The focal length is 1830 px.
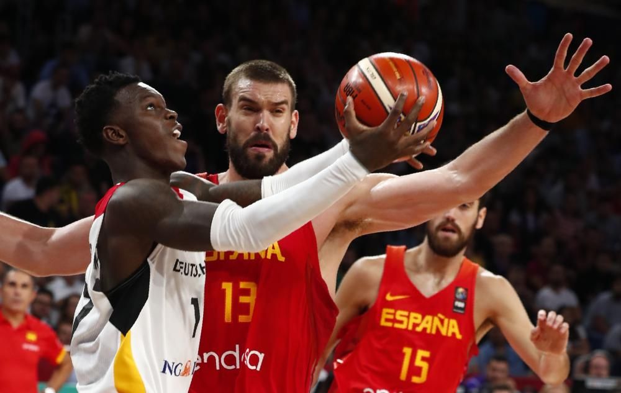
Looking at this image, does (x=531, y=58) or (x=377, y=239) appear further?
(x=531, y=58)

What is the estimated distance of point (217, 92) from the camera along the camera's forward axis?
2225 centimetres

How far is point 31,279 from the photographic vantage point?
53.0 ft

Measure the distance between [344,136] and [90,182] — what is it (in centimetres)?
1270

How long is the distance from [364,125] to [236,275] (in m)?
1.22

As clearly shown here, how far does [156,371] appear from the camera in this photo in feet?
19.8

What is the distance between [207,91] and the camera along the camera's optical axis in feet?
72.9

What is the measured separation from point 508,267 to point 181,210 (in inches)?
704

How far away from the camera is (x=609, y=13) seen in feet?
119

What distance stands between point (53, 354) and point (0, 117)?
4461mm

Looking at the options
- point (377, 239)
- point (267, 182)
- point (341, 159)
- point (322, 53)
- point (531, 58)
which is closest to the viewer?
point (341, 159)

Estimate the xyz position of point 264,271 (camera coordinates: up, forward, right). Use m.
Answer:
(-0.30, 7.27, -0.18)

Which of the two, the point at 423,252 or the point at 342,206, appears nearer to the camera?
the point at 342,206

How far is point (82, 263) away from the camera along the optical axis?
7910 mm

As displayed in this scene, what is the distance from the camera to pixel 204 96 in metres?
22.1

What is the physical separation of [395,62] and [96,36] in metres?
15.3

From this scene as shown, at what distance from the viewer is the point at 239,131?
26.0ft

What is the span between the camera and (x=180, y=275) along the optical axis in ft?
20.7

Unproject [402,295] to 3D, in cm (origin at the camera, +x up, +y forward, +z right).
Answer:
(-60, 1106, 55)

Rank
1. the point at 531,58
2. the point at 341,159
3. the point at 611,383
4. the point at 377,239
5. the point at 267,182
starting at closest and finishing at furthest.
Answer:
the point at 341,159 → the point at 267,182 → the point at 611,383 → the point at 377,239 → the point at 531,58

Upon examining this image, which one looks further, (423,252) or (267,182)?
(423,252)

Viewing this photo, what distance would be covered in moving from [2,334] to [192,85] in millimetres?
7769

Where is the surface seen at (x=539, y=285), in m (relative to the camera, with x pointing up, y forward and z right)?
(-1.14, 23.56, 2.95)
